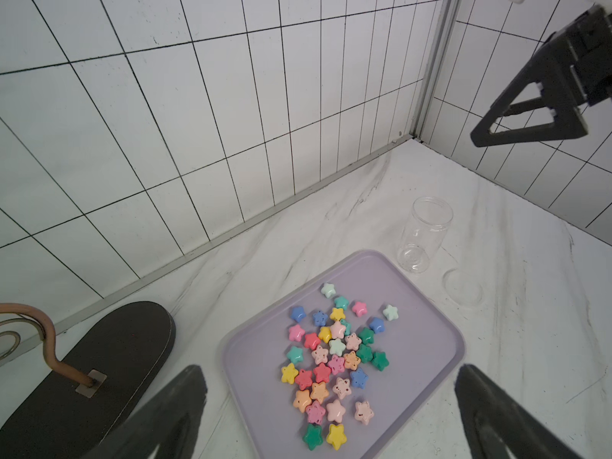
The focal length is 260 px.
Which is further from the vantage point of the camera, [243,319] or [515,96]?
[243,319]

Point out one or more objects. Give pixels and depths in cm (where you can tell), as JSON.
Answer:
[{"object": "candies", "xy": [336, 358], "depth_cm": 34.5}, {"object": "jar", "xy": [423, 238]}]

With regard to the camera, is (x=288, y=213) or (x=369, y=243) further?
(x=288, y=213)

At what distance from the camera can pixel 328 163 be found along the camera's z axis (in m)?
0.624

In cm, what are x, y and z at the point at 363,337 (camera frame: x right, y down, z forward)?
(8.4, 14.5, 36.4)

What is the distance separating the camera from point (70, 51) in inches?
11.02

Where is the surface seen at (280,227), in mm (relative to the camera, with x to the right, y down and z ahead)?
(-47, -4, 522)

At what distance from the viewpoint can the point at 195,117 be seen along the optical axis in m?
0.384

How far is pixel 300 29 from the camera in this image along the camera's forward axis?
40.7 cm

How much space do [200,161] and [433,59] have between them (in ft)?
2.040

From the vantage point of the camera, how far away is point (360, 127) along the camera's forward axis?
2.047ft

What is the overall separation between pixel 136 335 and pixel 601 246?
0.840m

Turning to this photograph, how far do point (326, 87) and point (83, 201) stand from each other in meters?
0.421

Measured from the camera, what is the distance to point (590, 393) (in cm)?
31.9

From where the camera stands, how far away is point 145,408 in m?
0.072

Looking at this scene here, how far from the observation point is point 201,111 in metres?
0.385

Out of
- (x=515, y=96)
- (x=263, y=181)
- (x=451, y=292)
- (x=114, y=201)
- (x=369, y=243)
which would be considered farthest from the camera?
(x=263, y=181)

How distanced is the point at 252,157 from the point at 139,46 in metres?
0.206
